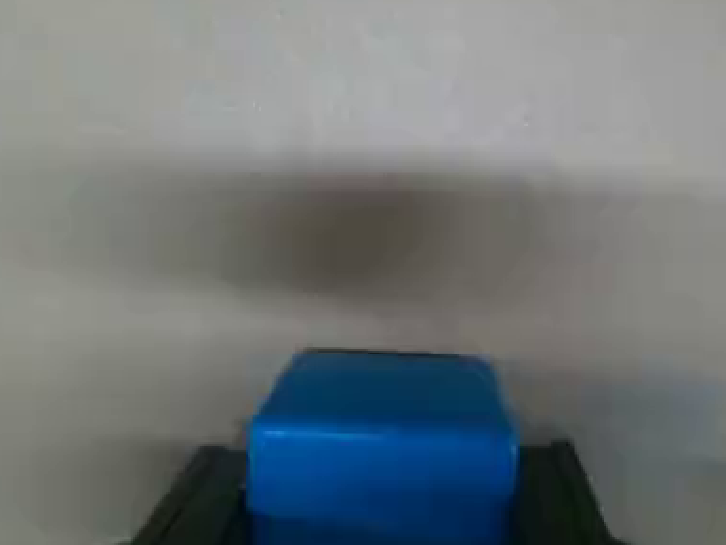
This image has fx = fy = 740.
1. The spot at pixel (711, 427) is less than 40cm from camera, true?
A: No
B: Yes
B
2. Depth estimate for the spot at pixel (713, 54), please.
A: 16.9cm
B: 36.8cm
A
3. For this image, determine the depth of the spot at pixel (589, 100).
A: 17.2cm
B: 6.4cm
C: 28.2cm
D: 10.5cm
A
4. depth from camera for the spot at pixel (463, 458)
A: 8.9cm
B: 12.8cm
B
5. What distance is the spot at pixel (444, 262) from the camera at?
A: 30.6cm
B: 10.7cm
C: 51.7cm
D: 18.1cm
D
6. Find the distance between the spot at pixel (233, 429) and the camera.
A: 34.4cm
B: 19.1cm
B
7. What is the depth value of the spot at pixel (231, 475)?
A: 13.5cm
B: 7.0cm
A
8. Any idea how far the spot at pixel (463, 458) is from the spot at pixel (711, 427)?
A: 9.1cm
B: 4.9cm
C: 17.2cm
A
